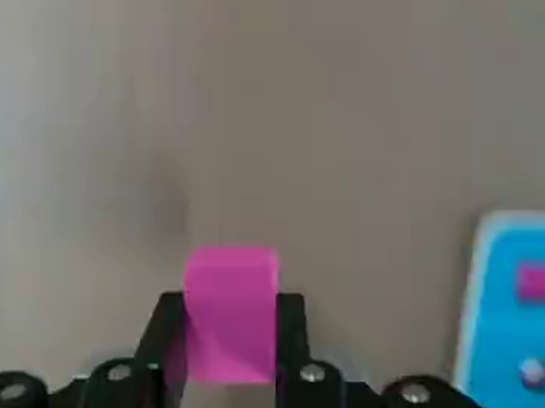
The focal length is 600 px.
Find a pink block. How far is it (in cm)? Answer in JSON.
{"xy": [230, 280], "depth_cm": 14.1}
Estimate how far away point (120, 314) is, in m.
0.20
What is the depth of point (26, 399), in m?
0.10
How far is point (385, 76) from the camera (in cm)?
18.0
